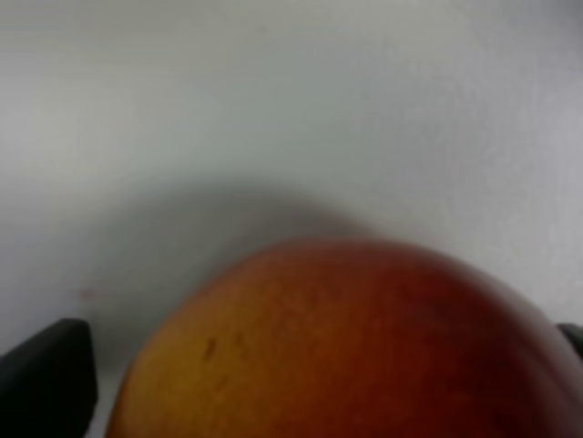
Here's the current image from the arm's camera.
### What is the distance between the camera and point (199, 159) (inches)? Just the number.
4.1

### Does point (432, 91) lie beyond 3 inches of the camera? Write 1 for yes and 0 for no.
1

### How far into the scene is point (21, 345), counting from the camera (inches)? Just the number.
4.2

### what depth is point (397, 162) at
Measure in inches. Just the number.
4.2

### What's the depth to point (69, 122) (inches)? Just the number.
4.0

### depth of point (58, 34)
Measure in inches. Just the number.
3.9

